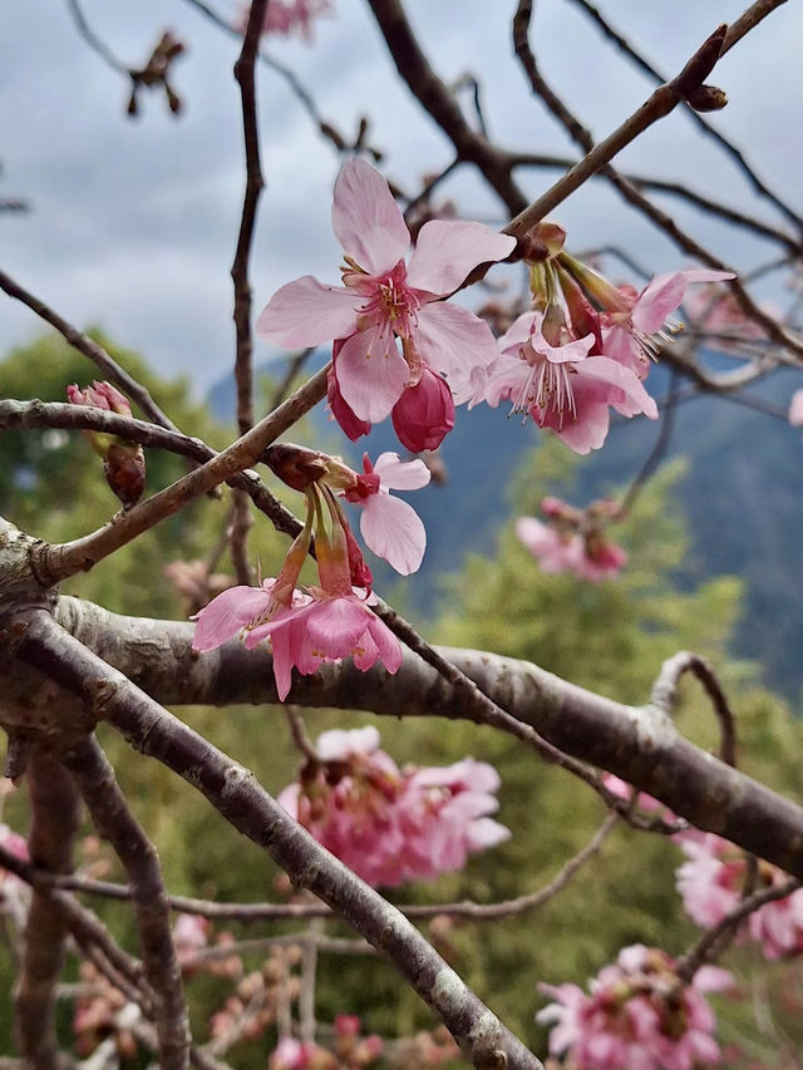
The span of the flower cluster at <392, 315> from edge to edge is 3.7 cm.
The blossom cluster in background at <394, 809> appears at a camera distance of 31.8 cm.
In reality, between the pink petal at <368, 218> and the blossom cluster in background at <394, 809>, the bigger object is the blossom cluster in background.
